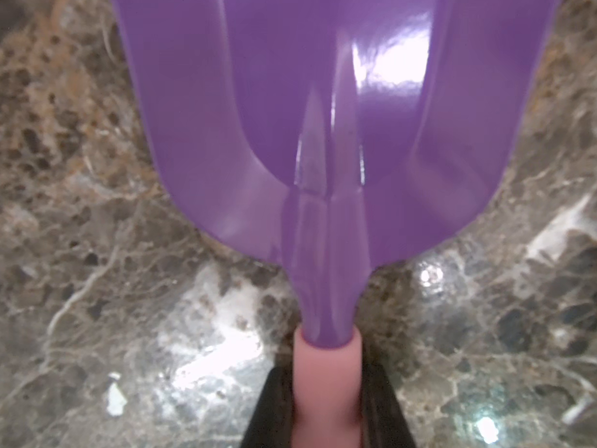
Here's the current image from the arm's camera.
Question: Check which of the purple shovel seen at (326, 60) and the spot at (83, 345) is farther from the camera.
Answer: spot at (83, 345)

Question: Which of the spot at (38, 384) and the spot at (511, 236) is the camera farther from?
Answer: spot at (38, 384)

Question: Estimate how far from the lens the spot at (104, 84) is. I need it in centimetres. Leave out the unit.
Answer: 8

